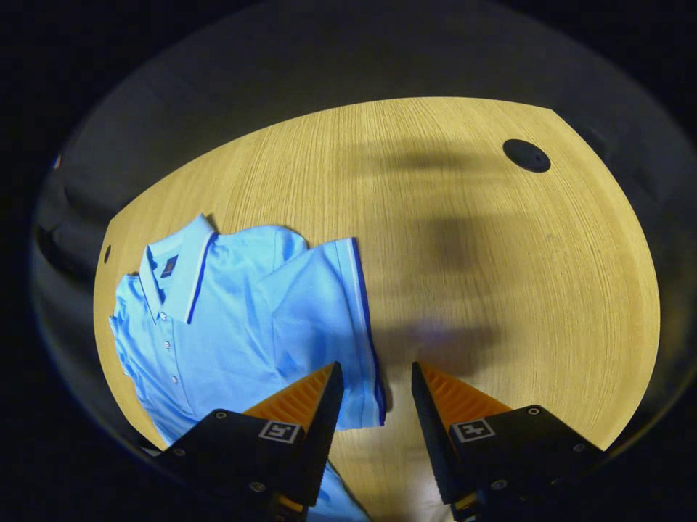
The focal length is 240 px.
camera range to the wooden tabletop at column 488, row 289 (millimeters)	129
est. distance the wooden tabletop at column 488, row 289 to the light blue shirt at column 234, row 320 (millimeters)	201
pixel column 239, row 158 observed depth (millimeters)	248
the light blue shirt at column 234, row 320 camera distance (millimeters)	181
farther one between pixel column 337, row 316 and the collar at column 176, row 270	collar at column 176, row 270
pixel column 302, row 242 depth estimate (millimeters)	181
pixel column 323, row 275 camera depth (millimeters)	162
camera depth of pixel column 202, row 293 (millimeters)	199
